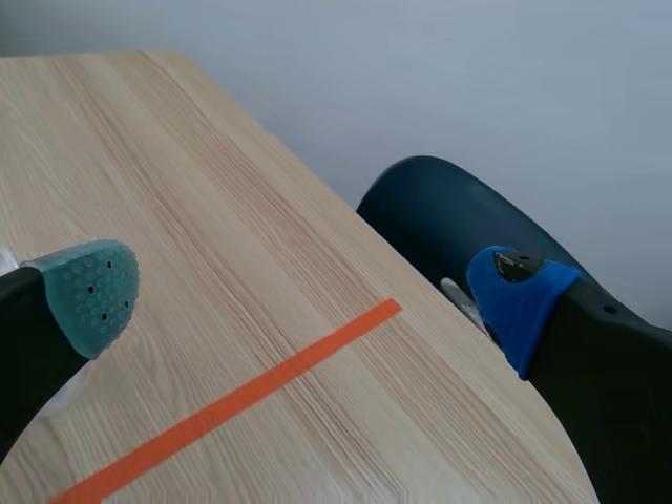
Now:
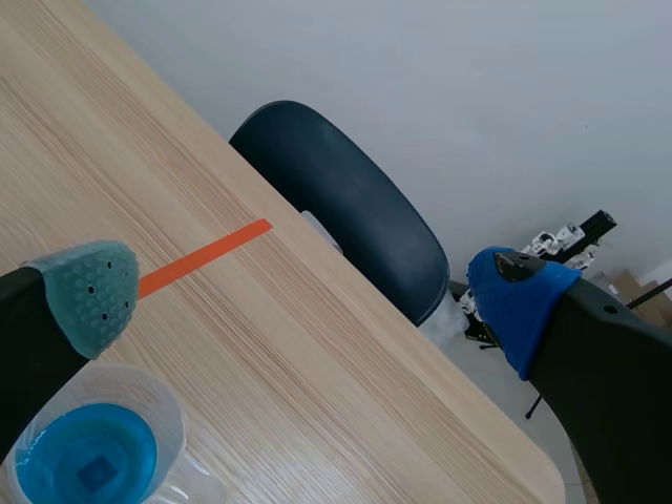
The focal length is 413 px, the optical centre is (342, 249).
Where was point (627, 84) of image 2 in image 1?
out of view
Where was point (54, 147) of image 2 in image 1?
[179, 238]
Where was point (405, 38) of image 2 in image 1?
[565, 56]
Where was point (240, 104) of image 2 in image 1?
[381, 156]
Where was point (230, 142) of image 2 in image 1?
[357, 210]
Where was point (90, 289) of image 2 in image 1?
on the gripper
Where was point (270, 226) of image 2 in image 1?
[398, 308]
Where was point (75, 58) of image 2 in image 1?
[211, 145]
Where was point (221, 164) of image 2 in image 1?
[344, 236]
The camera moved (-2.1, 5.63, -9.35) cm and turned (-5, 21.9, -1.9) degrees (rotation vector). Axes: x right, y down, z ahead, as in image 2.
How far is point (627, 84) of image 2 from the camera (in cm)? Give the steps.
Match in image 1: out of view, so can't triangulate
Depth ~ 124.9 cm
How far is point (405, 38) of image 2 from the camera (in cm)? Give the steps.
Match in image 1: (565, 56)
Lens distortion: small
Without the rotation = (565, 56) rotated by (5, -21.9, 1.9) degrees = (400, 41)
Parallax in x = 400 - 405 = -5 px, too small to triangulate
Depth ~ 108.3 cm
